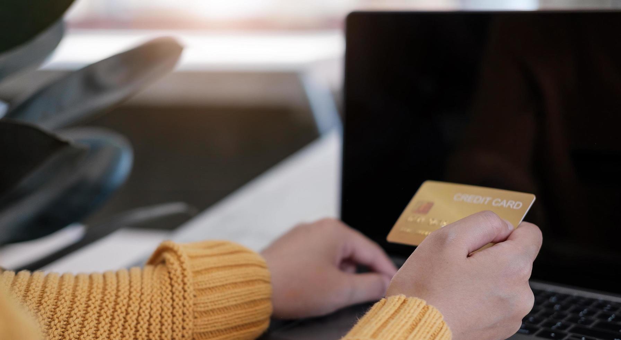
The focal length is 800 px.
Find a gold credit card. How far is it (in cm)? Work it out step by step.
Location: (454, 208)
Endpoints: (397, 219), (533, 194)
Span in pixels = √((533 − 397)² + (219 − 194)²) = 138 px
Real span ≈ 8.7 cm
Distance from the camera = focal length × real span / span in pixels = 800 × 8.7 / 138 = 50.4 cm
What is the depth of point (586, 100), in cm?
54.4
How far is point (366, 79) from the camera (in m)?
0.629
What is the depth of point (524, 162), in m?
0.555
